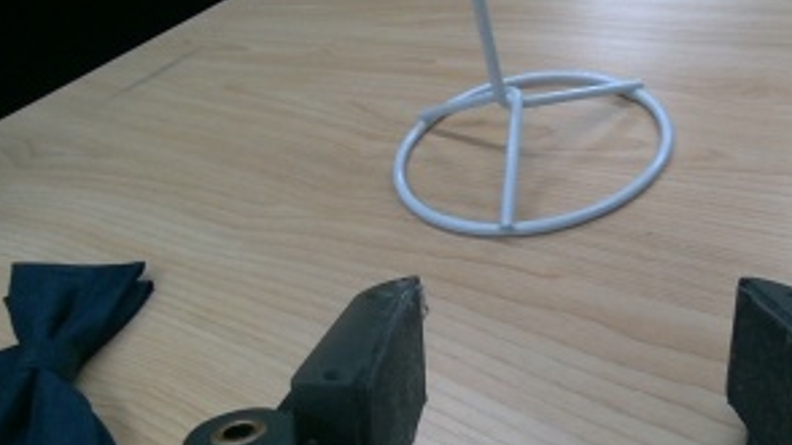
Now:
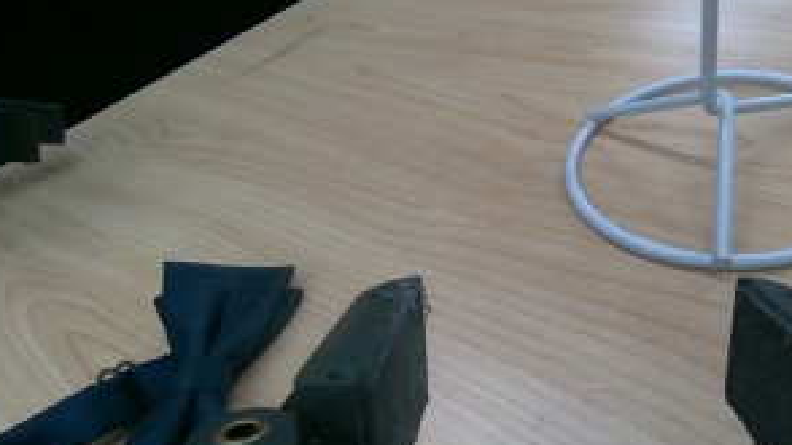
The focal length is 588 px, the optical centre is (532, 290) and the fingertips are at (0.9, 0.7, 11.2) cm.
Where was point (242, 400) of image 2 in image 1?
[90, 379]
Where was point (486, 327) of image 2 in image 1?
[311, 299]
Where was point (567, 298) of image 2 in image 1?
[381, 269]
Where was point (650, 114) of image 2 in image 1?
[469, 112]
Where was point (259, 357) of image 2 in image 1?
[109, 341]
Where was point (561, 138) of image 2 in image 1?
[397, 138]
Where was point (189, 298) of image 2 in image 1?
[37, 294]
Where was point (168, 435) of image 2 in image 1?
[4, 407]
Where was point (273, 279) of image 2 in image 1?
[122, 274]
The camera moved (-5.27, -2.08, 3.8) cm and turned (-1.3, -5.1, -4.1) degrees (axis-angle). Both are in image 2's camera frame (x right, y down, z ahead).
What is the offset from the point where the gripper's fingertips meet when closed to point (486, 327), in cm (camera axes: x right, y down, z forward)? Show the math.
Match in image 1: (311, 299)
Lens distortion: small
With the camera's turn undone = (311, 299) rotated by (1.3, 5.1, 4.1) degrees = (369, 272)
Parallax in x = 369 - 486 = -117 px
Pixels from centre = 369 - 532 = -163 px
Depth = (focal length * move right - pixels from centre * move ahead) / parallax = (588 * (-5.27) - (-163) * 3.8) / (-117) = (-3098.76 - (-619.4)) / (-117) = -2479.36 / (-117) = 21.2 cm
Right of the camera = (x - centre x) * depth / focal length = (486 - 532) * 21.2 / 588 = -1.7 cm
Down from the camera = (y - centre y) * depth / focal length = (327 - 290) * 21.2 / 588 = 1.3 cm
From the fingertips = (right, down, depth) - fingertips = (-1.7, 1.3, 21.2) - (0.9, 0.7, 11.2) = (-2.6, 0.6, 10.0) cm
Between the fingers? no
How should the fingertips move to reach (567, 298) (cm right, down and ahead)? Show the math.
Match in image 1: (381, 269)
Lens distortion: small
With the camera's turn undone = (381, 269) rotated by (1.3, 5.1, 4.1) degrees = (438, 247)
Parallax in x = 438 - 567 = -129 px
Pixels from centre = 438 - 532 = -94 px
Depth = (focal length * move right - pixels from centre * move ahead) / parallax = (588 * (-5.27) - (-94) * 3.8) / (-129) = (-3098.76 - (-357.2)) / (-129) = -2741.56 / (-129) = 21.3 cm
Right of the camera = (x - centre x) * depth / focal length = (567 - 532) * 21.3 / 588 = 1.3 cm
Down from the camera = (y - centre y) * depth / focal length = (298 - 290) * 21.3 / 588 = 0.3 cm
From the fingertips = (right, down, depth) - fingertips = (1.3, 0.3, 21.3) - (0.9, 0.7, 11.2) = (0.4, -0.4, 10.1) cm
Between the fingers? no
